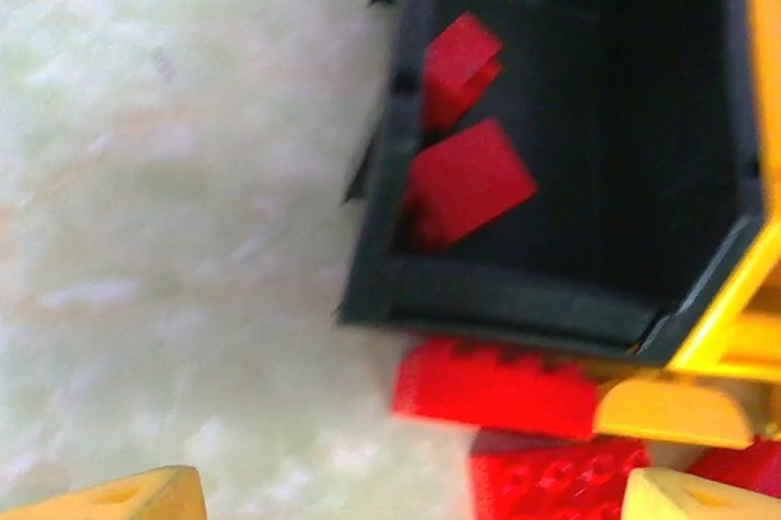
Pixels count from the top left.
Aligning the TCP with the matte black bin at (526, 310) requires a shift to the right.
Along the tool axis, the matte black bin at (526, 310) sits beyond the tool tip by 0.096 m.
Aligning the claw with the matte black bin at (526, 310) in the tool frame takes 0.037 m to the right and 0.032 m down.
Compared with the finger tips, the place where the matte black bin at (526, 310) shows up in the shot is higher.
